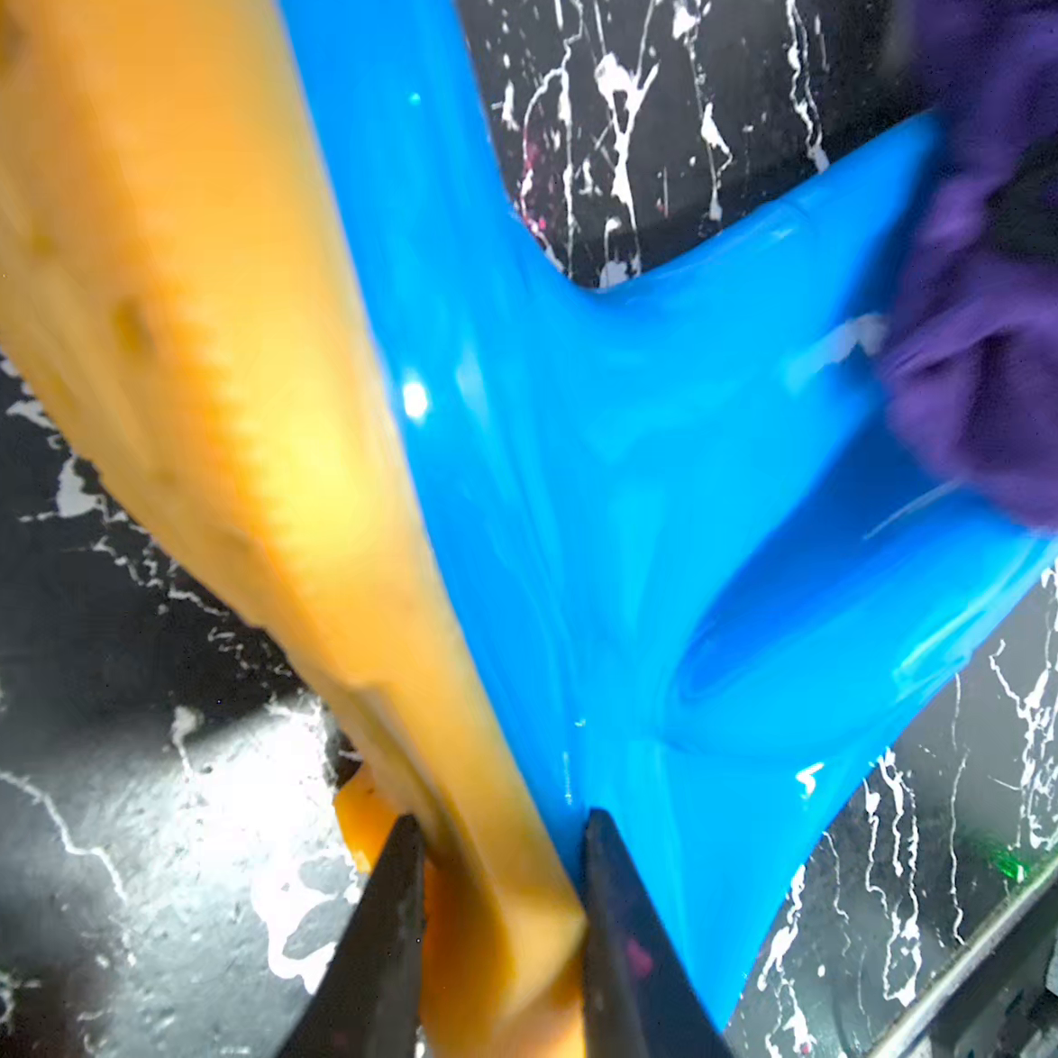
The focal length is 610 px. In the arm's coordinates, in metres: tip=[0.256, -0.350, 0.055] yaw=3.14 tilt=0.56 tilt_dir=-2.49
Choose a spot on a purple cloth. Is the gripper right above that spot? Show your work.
Purple cloth: at (1016, 342)
Spot straight below the gripper: (501, 847)
Gap right in the image ≈ 0.140 m
Gap up in the image ≈ 0.079 m
Image right, in the arm's axes = (cos(yaw), sin(yaw)) = (cos(3.14), sin(3.14)) = (-1.000, 0.002)
Image up, in the arm's axes = (-sin(yaw), cos(yaw)) = (-0.002, -1.000)
Move = gap right × image right + gap up × image up = 0.140 × (-1.000, 0.002) + 0.079 × (-0.002, -1.000) = (-0.140, -0.079) m
New position = tip + move = (0.256, -0.350) + (-0.140, -0.079) = (0.116, -0.429) m
Length of the move = √((-0.140)² + (-0.079)²) = 0.161 m
Lined up (within 0.02 m)? 0.161 ≥ 0.02, so no
